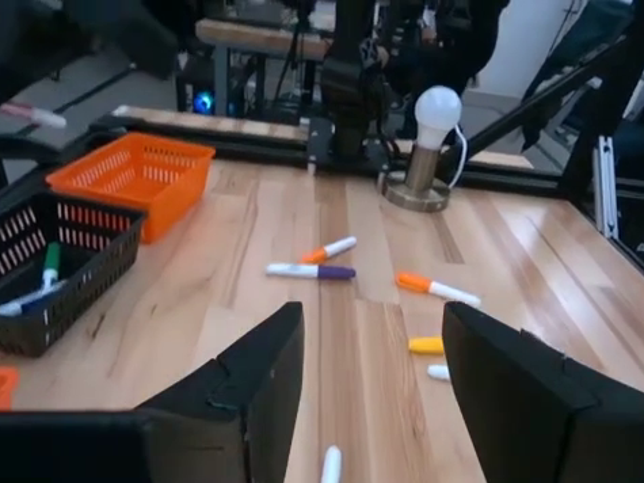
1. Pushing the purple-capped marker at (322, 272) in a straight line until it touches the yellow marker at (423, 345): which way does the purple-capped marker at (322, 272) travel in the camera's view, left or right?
Right.
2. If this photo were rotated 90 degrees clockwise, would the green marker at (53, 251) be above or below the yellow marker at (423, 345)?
Above.
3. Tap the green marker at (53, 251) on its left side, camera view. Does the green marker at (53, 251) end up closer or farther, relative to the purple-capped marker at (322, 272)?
Closer.
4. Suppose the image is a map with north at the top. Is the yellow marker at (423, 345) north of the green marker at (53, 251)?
No.
